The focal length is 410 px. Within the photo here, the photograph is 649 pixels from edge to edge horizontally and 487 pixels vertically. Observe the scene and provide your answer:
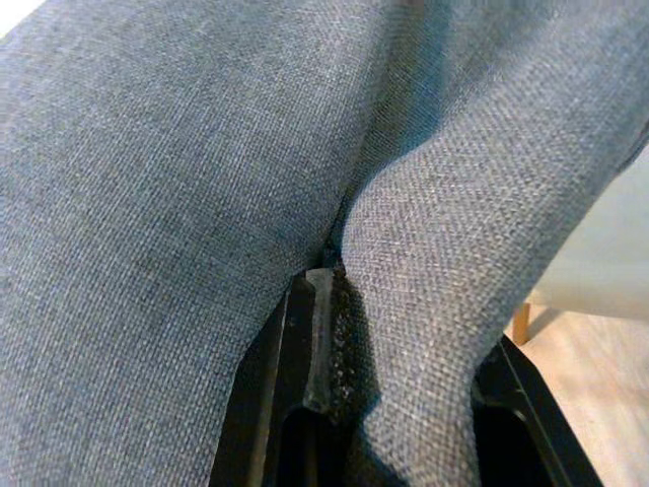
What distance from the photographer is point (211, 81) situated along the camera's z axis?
0.097 meters

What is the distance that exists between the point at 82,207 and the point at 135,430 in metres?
0.044

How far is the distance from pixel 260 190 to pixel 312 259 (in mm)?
20

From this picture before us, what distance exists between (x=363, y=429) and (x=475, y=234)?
0.036 meters

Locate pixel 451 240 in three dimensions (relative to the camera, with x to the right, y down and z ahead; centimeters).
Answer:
(2.2, 0.0, 7.0)

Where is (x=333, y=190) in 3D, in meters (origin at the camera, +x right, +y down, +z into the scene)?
(0.002, -0.012, 0.100)

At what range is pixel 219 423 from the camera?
7.7 cm

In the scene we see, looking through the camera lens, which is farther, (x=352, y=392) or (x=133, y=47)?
(x=133, y=47)

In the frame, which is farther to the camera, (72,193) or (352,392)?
(72,193)

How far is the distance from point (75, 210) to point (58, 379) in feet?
0.106

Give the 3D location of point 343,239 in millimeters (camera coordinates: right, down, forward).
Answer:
(4, 0, 94)

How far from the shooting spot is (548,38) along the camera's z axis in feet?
0.286

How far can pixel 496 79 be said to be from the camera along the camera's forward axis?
0.091m

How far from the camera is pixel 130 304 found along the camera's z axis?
0.257 feet

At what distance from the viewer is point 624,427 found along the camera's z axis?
2.121 ft

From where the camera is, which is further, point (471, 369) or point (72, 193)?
point (72, 193)

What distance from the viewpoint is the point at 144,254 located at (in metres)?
0.081

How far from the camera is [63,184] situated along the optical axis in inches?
3.35

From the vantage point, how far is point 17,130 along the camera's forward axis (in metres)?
0.091

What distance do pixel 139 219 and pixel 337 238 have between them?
4.3 cm

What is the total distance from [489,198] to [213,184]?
0.056 meters
